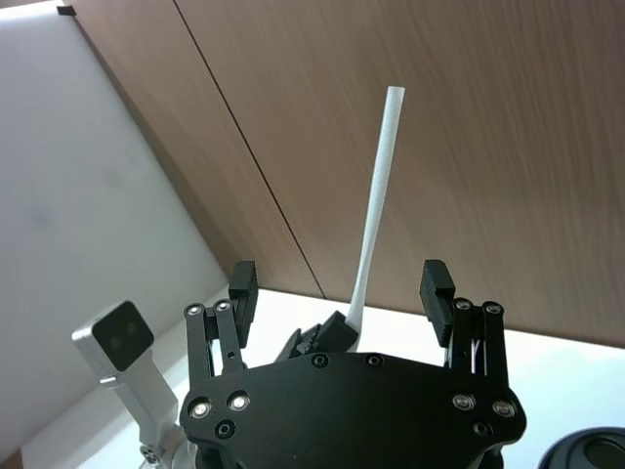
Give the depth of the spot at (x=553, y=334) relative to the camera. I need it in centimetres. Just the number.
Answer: 40.2
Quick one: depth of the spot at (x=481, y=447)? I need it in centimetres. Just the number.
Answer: 9.7
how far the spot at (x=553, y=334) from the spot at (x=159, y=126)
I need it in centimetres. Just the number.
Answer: 71.7
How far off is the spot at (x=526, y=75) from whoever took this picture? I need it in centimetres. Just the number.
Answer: 29.7
